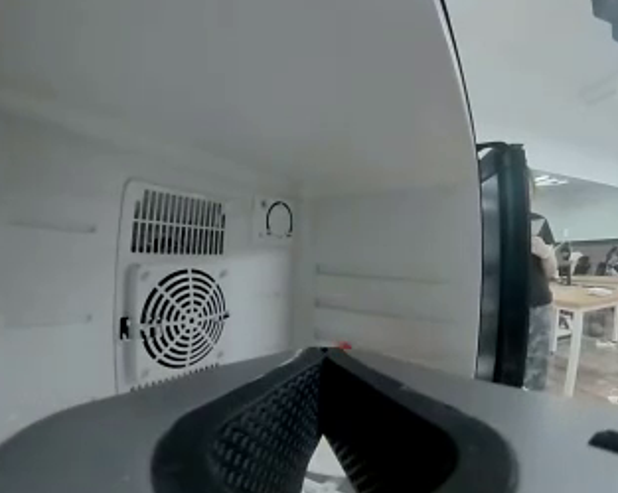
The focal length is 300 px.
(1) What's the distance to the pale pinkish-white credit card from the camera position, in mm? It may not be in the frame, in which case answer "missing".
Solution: missing
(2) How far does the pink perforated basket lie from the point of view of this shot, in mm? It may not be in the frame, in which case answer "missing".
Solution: missing
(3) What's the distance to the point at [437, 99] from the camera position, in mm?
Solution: 140 mm
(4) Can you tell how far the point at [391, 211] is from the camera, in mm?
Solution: 318 mm
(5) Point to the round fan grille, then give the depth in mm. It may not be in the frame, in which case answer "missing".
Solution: [180, 318], 226 mm
